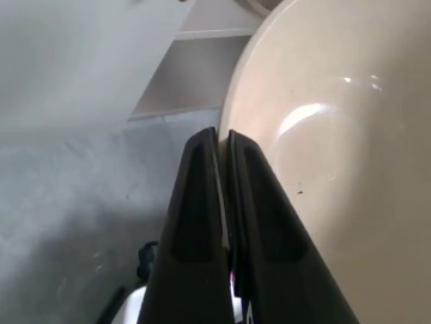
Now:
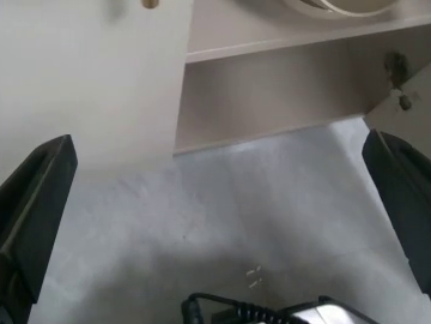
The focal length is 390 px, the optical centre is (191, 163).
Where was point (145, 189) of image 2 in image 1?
[91, 151]
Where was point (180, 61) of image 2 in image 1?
[170, 38]
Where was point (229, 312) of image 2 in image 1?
hidden
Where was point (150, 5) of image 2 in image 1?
out of view
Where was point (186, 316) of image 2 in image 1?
[142, 261]
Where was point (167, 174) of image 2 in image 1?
[111, 138]
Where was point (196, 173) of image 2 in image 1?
[139, 138]
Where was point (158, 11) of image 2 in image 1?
out of view
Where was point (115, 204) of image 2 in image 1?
[61, 165]
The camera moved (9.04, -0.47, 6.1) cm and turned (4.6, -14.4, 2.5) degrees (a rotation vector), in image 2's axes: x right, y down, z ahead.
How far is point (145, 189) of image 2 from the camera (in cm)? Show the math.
In image 1: (91, 151)
Lens distortion: small
With the camera's turn undone = (91, 151) rotated by (-4.6, 14.4, -2.5) degrees = (191, 185)
Shift in x = 191 - 145 = 46 px
Pixels from centre = 191 - 191 = 0 px
Depth = (focal length · move right - pixels from centre · move ahead) / shift = (390 · 9.04 - 0 · 6.1) / 46 = (3525.6 - 0) / 46 = 3525.6 / 46 = 76.6 cm
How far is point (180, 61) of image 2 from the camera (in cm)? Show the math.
In image 1: (170, 38)
Lens distortion: small
With the camera's turn undone = (170, 38) rotated by (-4.6, 14.4, -2.5) degrees = (264, 69)
Shift in x = 264 - 180 = 84 px
Pixels from centre = 264 - 191 = 73 px
Depth = (focal length · move right - pixels from centre · move ahead) / shift = (390 · 9.04 - 73 · 6.1) / 84 = (3525.6 - 445.3) / 84 = 3080.3 / 84 = 36.7 cm
